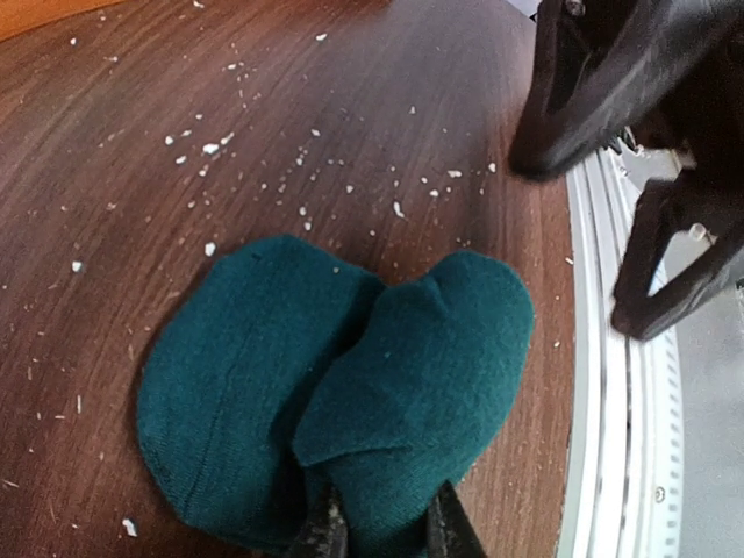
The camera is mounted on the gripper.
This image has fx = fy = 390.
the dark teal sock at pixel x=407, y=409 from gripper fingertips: 33 mm.
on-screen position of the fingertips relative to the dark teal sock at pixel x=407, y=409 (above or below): Below.
